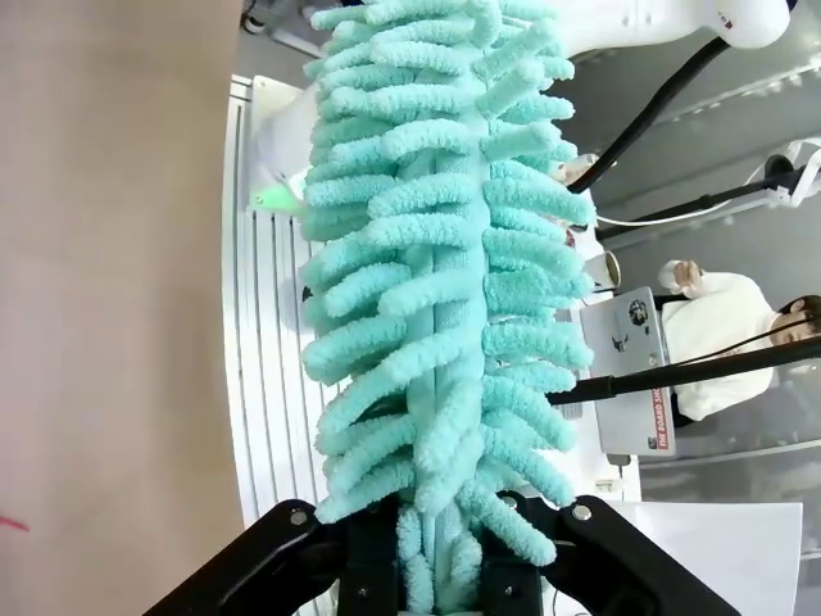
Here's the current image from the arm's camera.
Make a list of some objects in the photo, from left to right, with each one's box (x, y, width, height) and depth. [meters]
silver laptop: [563, 287, 113, 170], 0.887 m
white mug: [584, 252, 38, 41], 0.987 m

